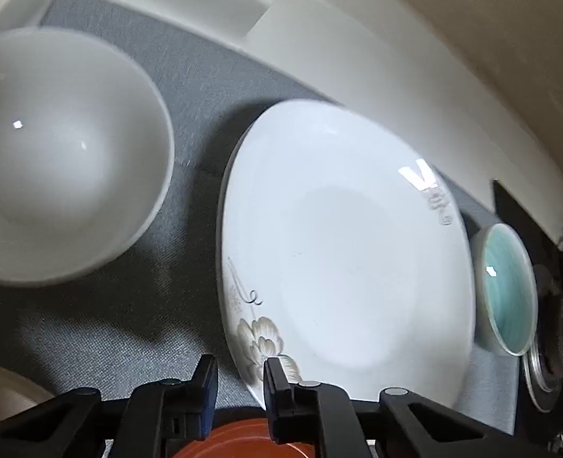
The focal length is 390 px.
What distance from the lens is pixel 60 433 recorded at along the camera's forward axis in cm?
6.3

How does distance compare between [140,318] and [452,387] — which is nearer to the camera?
[140,318]

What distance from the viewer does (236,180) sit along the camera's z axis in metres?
0.207

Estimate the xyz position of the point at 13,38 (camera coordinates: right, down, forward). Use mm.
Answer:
(-121, -95, 137)

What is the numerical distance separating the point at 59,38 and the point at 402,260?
272 mm

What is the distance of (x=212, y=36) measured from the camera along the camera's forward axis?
26.9 cm

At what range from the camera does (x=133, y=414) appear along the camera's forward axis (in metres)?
0.076

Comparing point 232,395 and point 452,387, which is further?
point 452,387

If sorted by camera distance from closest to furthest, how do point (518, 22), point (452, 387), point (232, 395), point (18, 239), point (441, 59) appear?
1. point (18, 239)
2. point (232, 395)
3. point (452, 387)
4. point (518, 22)
5. point (441, 59)

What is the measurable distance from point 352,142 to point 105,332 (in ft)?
0.691

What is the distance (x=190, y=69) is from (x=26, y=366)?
20.6 cm

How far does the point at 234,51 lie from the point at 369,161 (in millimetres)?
131

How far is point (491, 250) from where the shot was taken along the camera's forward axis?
0.360 metres

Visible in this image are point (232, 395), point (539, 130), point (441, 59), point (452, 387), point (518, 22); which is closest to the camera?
point (232, 395)

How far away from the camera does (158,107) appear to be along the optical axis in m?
0.168

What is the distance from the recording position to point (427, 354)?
0.873ft

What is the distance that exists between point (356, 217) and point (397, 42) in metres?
0.253

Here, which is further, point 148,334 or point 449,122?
point 449,122

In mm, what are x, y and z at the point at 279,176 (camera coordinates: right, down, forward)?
(-1, -33, 246)

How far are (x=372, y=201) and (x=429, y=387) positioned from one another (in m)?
0.144

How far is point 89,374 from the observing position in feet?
0.544

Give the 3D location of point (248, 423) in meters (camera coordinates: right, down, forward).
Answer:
(-0.016, 0.103, 0.190)

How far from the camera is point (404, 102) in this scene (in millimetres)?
390
